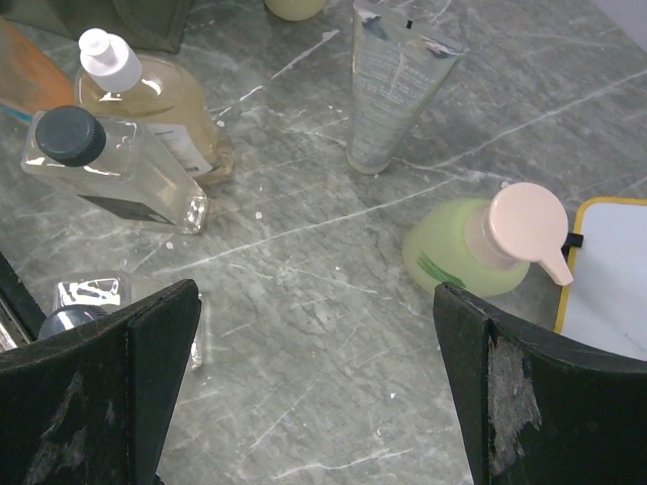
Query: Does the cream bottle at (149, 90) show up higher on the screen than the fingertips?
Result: yes
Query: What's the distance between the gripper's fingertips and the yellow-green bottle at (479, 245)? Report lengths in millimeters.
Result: ~147 millimeters
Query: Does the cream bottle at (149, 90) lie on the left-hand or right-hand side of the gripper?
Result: left
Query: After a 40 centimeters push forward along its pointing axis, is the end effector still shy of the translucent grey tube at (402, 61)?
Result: no
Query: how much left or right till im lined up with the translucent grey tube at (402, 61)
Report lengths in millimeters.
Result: right: 51 millimeters
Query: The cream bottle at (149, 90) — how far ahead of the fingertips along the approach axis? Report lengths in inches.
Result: ~6.6 inches
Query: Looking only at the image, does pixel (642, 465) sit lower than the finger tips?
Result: yes
